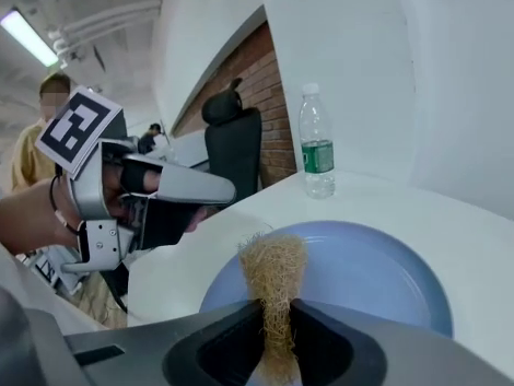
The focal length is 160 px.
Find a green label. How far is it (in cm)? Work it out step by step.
Location: (318, 155)
Edge pixels: (317, 141), (317, 173)
Apparent size = 173 - 141 = 32 px
Real size: about 6.1 cm
Depth = focal length * real size / apparent size = 160 * 6.1 / 32 = 30.5 cm
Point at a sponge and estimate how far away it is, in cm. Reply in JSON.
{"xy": [271, 261], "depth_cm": 10.1}
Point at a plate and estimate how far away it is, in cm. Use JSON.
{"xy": [359, 268], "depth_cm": 19.2}
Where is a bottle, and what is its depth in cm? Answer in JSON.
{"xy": [313, 124], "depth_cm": 28.1}
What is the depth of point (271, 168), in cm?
112.2
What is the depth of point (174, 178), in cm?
12.0
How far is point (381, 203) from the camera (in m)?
0.30
